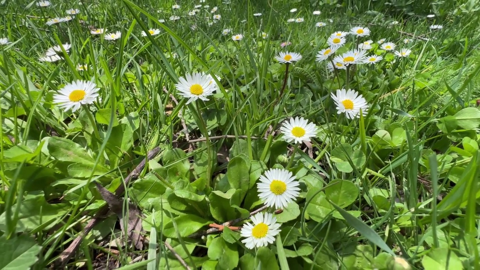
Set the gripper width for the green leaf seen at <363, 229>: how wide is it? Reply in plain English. Just about 0.4 centimetres.
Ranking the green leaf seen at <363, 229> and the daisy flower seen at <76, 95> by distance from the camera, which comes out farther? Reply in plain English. The more distant is the daisy flower.
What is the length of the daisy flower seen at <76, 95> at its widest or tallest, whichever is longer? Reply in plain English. I'd say 2.5 centimetres.
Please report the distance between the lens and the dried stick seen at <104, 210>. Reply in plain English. I'd say 17.9 centimetres.
